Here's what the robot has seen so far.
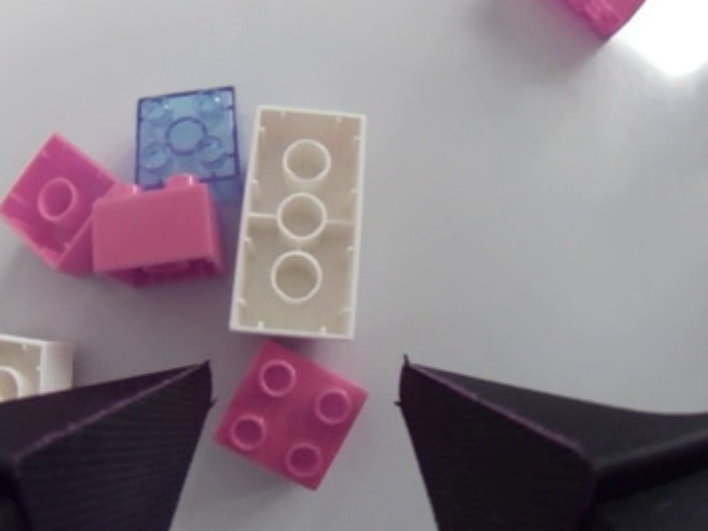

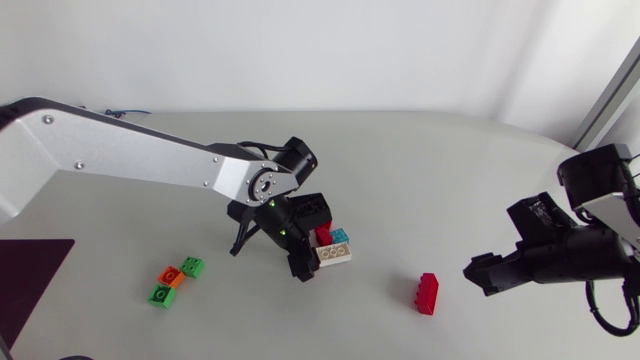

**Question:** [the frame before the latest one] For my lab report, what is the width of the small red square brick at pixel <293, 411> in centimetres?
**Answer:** Best guess: 3.0 cm.

